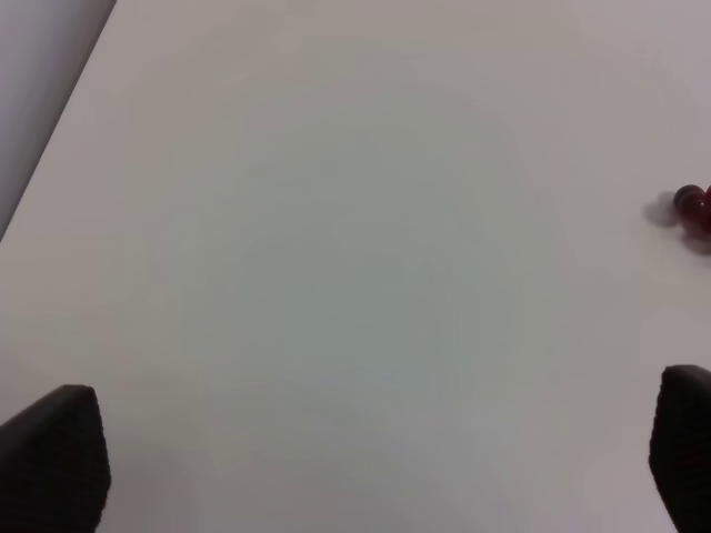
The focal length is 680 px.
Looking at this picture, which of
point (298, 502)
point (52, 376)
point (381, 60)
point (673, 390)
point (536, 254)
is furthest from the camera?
point (381, 60)

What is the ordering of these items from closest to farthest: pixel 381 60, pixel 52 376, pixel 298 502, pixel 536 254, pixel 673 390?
pixel 673 390, pixel 298 502, pixel 52 376, pixel 536 254, pixel 381 60

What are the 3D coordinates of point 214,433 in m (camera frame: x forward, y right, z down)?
(0.369, -0.078, 0.090)

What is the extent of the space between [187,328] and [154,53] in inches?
9.66

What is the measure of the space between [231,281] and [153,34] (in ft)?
0.800

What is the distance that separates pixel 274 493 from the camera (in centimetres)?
35.2

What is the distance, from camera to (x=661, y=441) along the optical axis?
11.8 cm

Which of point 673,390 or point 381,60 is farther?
point 381,60

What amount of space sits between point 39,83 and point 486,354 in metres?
0.389

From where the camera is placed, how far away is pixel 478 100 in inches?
19.73

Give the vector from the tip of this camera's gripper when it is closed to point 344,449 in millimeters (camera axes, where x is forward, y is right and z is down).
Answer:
(244, -11, 69)

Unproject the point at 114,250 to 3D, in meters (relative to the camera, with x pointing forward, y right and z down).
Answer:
(0.432, -0.155, -0.011)

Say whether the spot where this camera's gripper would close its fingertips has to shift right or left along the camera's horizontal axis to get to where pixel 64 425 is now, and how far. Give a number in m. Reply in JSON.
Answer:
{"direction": "left", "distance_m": 0.048}

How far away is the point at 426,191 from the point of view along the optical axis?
0.457 m

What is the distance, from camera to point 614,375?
386 millimetres

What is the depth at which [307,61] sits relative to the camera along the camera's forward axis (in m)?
0.525

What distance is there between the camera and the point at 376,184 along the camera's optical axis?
460 millimetres

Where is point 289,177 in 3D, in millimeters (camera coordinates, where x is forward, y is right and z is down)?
(464, -48, -62)

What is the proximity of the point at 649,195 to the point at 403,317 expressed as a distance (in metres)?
0.189

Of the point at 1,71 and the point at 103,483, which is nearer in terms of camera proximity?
the point at 103,483

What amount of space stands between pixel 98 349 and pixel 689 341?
1.126 feet

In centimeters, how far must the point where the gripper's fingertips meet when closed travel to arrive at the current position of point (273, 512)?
25.1

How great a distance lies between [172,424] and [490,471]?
172 mm

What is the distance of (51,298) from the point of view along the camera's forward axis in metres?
0.414

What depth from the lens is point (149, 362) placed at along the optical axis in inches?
15.40

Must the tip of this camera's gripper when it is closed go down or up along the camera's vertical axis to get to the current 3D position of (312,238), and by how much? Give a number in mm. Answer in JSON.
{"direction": "up", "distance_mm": 47}

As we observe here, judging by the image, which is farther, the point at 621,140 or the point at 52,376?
the point at 621,140
